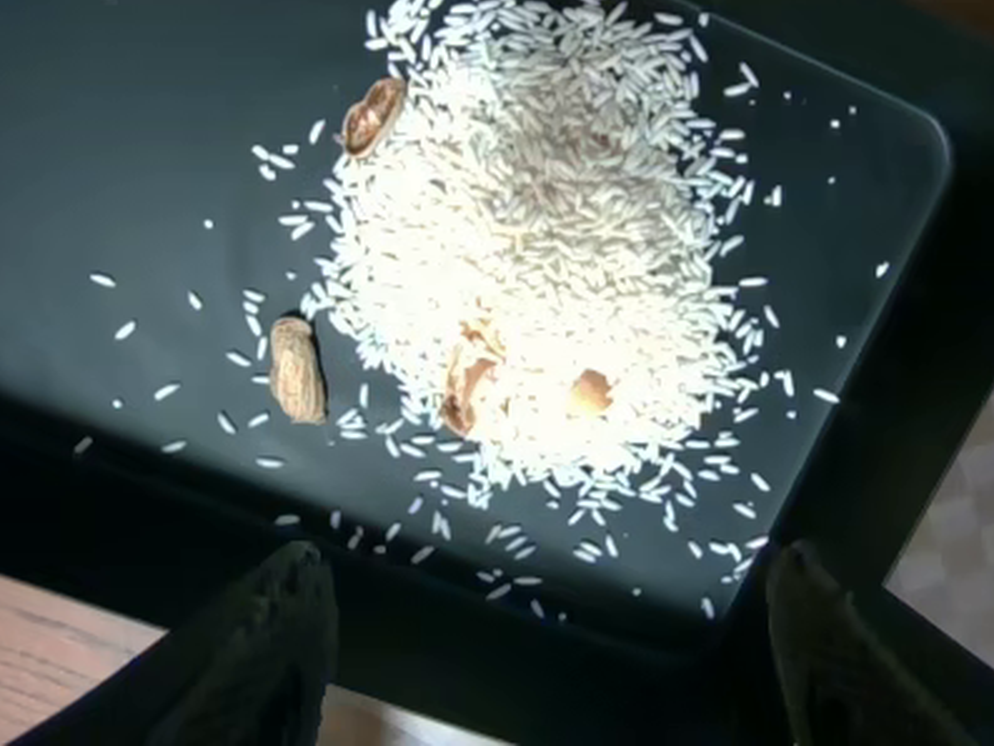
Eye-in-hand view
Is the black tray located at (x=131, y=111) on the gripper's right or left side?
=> left
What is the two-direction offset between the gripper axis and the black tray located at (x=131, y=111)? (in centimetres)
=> left by 10.0 cm / up by 2.7 cm
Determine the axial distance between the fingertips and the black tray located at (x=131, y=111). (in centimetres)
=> around 12.4 cm
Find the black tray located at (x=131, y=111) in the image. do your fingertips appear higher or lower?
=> lower
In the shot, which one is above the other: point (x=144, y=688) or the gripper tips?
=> the gripper tips
